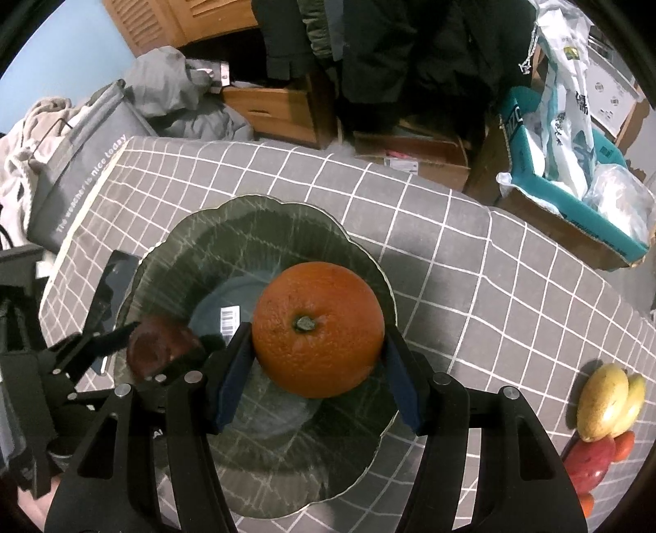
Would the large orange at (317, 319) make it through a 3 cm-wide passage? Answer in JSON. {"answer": false}
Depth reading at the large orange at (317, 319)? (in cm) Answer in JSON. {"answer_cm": 9.2}
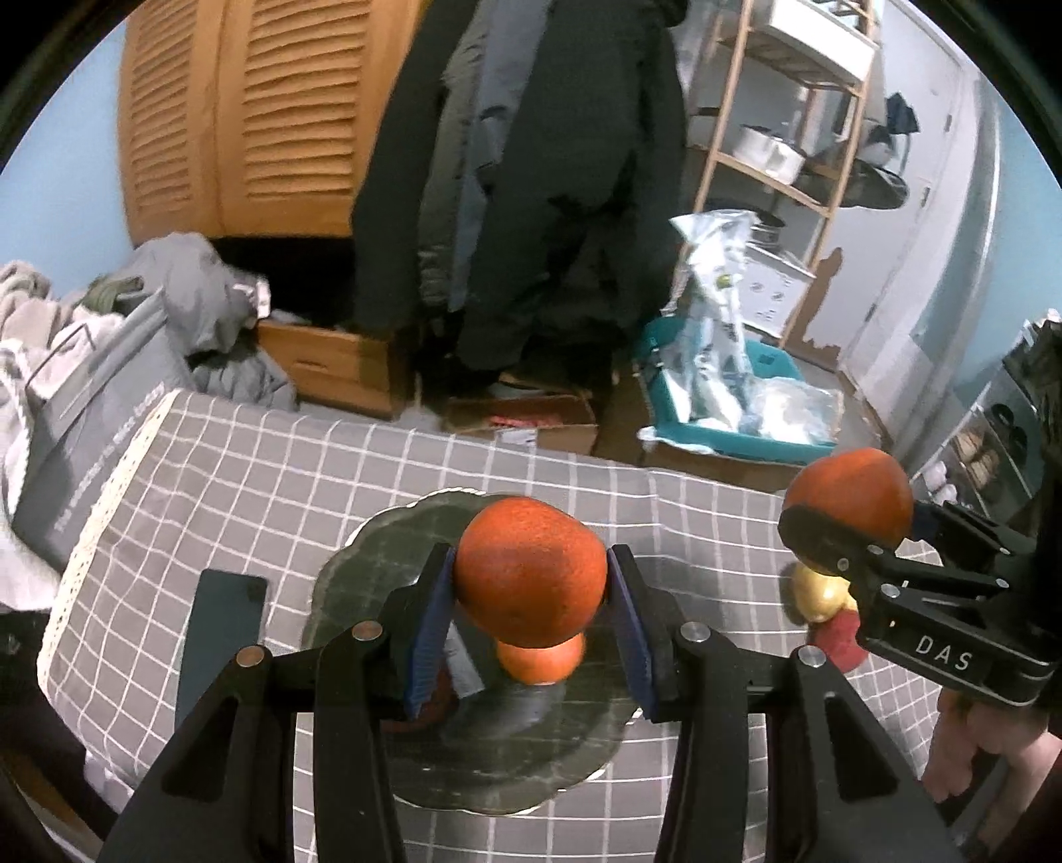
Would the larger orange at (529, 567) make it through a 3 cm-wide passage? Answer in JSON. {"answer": false}
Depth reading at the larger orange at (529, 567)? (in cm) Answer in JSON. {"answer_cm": 9.9}
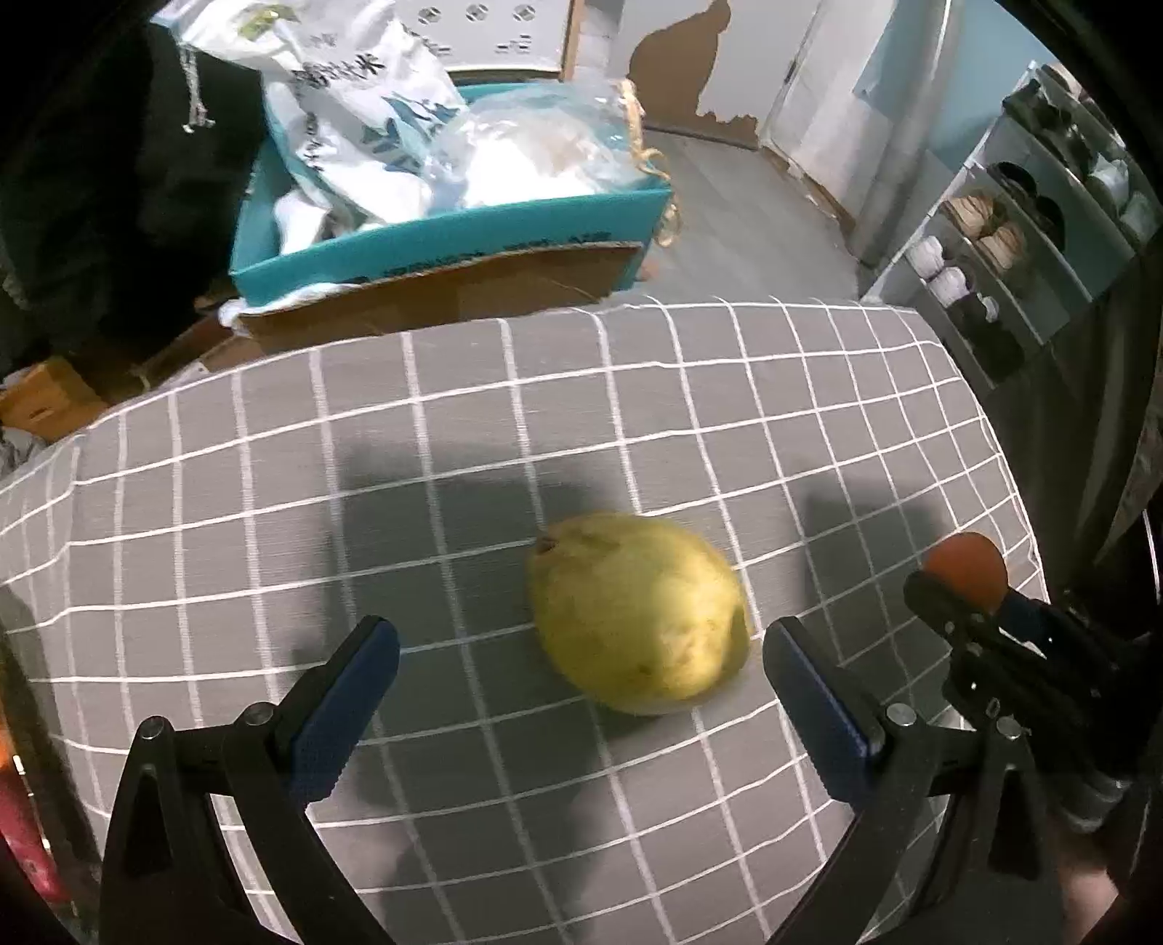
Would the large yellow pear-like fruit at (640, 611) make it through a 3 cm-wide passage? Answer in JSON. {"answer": false}
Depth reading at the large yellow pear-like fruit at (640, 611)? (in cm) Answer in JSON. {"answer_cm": 11.5}
